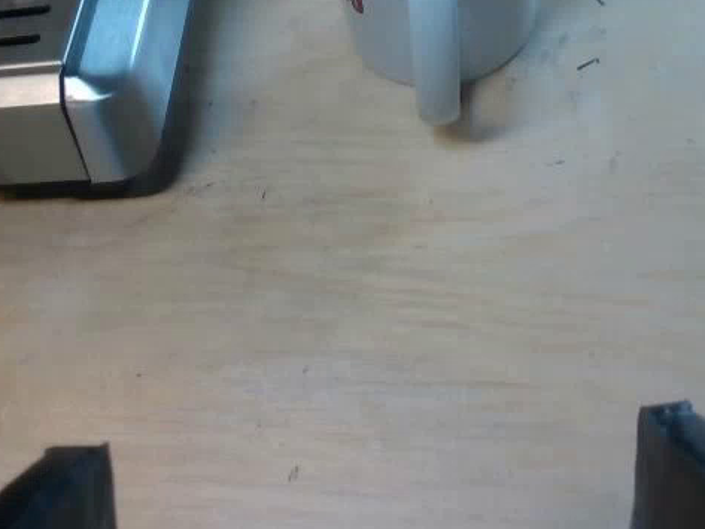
<question>I want to know how far the surface at 373,352 is from the camera. [metres] Just the number.</question>
<answer>0.315</answer>
<question>In the actual world, the surface at 386,517 is how far from the surface at 373,352? [metres] Just the number.</question>
<answer>0.059</answer>
<question>Tell me the distance from the viewpoint to the surface at 188,236. [metres] Just the number.</question>
<answer>0.358</answer>
<question>How much distance separates the camera from the surface at 634,164? [metres] Just the number.</question>
<answer>0.342</answer>
<question>Is the surface at 470,125 nearer to the camera than the surface at 288,391, or the other way round?</question>
<answer>surface at 288,391</answer>
<question>I'd like to know which is nearer the camera: the surface at 386,517 or the surface at 191,125.</question>
<answer>surface at 386,517</answer>
